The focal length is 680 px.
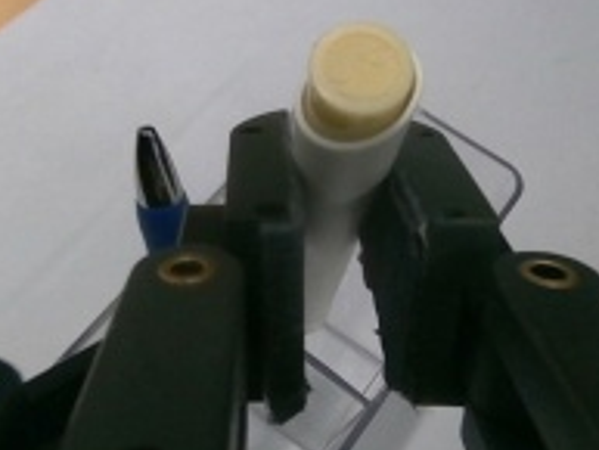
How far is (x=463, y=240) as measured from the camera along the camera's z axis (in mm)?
86

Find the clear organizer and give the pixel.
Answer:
[327, 377]

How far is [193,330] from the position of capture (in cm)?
7.0

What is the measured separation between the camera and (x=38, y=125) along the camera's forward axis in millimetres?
288

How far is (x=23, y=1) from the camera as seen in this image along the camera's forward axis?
34.1 centimetres

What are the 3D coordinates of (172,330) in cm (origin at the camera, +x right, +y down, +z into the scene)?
(-1.3, 1.1, 7.0)

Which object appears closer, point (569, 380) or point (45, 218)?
point (569, 380)

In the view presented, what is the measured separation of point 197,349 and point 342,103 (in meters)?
0.036

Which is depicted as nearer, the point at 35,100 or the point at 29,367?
the point at 29,367

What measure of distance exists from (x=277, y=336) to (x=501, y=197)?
222mm

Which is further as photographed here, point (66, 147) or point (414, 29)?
point (414, 29)

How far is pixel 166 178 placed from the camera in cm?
13.8

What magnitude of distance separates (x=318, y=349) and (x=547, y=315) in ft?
0.609

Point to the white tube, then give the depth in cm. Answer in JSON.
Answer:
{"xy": [349, 125], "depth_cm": 8.7}

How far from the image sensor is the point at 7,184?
275 mm

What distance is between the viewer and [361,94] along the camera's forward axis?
0.085m

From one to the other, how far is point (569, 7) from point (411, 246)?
304mm

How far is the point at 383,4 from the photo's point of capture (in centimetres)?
33.5

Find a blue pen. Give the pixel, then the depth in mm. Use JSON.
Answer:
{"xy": [159, 184], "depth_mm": 137}

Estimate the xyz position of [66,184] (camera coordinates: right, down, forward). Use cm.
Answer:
(-9.7, -1.7, 27.7)
